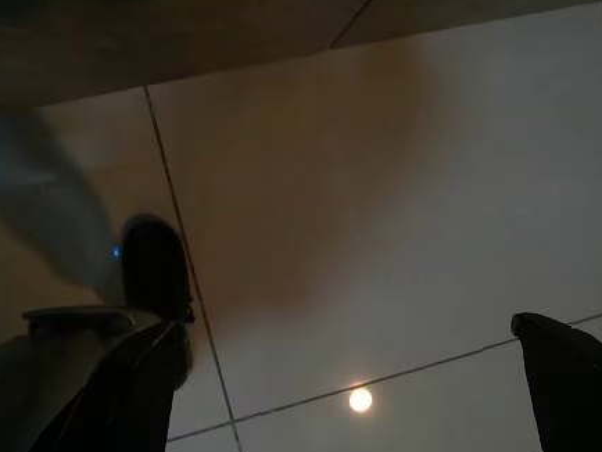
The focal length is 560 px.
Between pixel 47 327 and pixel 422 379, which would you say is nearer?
pixel 47 327

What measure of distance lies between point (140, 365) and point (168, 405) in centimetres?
2.0

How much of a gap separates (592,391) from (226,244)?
55.8 cm

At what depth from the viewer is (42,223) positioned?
1.926ft

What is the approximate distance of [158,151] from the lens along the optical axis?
1.985ft

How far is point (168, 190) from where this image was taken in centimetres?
60.9

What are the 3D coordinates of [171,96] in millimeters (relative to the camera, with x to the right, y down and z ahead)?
(-136, -136, 601)

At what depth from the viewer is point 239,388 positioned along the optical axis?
0.642 m

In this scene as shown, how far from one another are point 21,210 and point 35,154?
0.059 m

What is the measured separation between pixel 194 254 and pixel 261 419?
21.1cm

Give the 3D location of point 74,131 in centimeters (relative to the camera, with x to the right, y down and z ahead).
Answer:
(-23.4, -9.8, 58.8)

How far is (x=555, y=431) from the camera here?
0.303ft

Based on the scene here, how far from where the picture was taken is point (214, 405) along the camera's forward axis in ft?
2.104

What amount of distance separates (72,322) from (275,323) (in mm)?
375

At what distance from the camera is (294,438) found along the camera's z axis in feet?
2.177

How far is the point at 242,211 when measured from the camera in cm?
62.5

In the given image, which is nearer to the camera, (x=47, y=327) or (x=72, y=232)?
(x=47, y=327)

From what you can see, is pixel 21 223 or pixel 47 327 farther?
pixel 21 223

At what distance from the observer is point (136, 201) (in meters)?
0.603

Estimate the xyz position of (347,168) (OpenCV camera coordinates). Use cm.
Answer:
(5.3, -6.5, 64.3)

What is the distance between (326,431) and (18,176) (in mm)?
447
